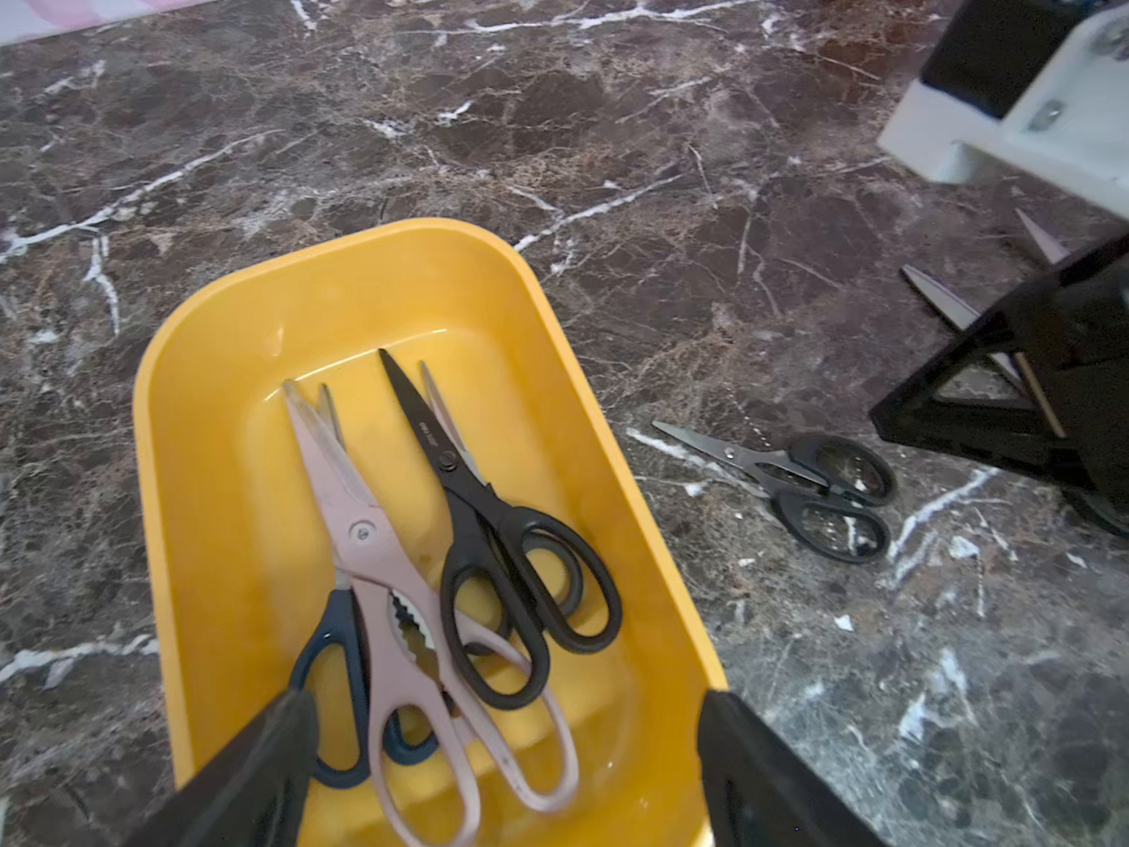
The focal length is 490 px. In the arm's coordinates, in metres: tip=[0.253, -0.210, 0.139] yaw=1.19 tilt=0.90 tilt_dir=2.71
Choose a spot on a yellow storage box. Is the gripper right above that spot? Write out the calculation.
Yellow storage box: at (152, 457)
Going straight down, the gripper lands at: (491, 696)
Gap right in the picture: about -0.122 m
Gap up in the picture: about 0.074 m
Picture right, in the arm's axes = (cos(yaw), sin(yaw)) = (cos(1.19), sin(1.19)) = (0.372, 0.928)
Picture up, in the arm's axes = (-sin(yaw), cos(yaw)) = (-0.928, 0.372)
Move = gap right * picture right + gap up * picture up = -0.122 * (0.372, 0.928) + 0.074 * (-0.928, 0.372) = (-0.114, -0.086) m
Goal = tip + move = (0.253, -0.210) + (-0.114, -0.086) = (0.139, -0.296) m
Distance to move = sqrt((-0.114)^2 + (-0.086)^2) = 0.143 m
Lined up (within 0.02 m)? 0.143 >= 0.02, so no
